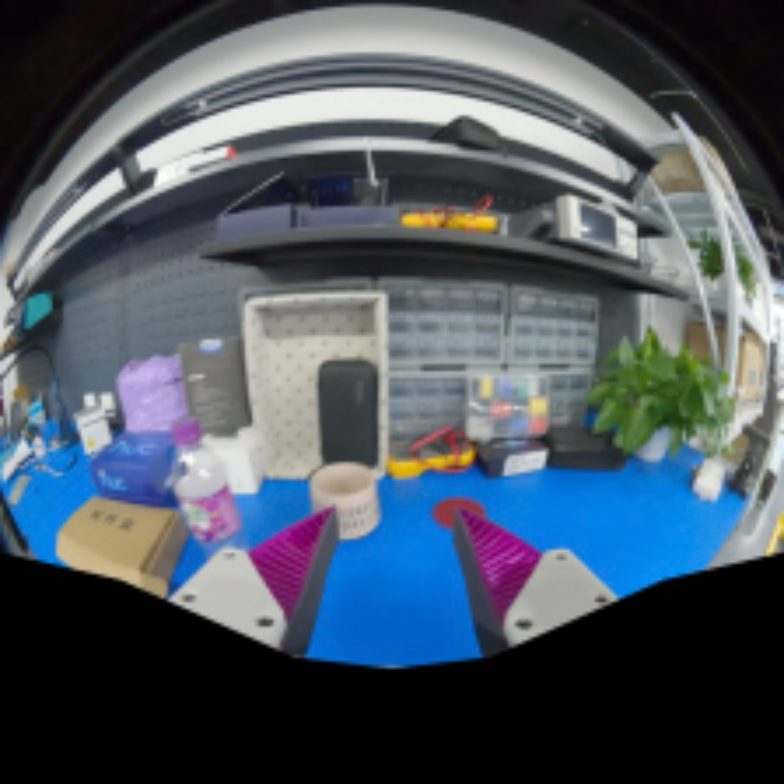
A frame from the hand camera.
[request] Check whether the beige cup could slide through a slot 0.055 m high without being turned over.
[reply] no
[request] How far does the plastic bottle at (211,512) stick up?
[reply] 0.232 m
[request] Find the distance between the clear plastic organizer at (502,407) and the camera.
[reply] 0.618 m
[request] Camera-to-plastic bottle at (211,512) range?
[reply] 0.233 m
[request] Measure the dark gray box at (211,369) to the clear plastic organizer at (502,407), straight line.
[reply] 0.601 m
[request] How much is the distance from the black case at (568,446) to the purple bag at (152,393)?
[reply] 0.894 m
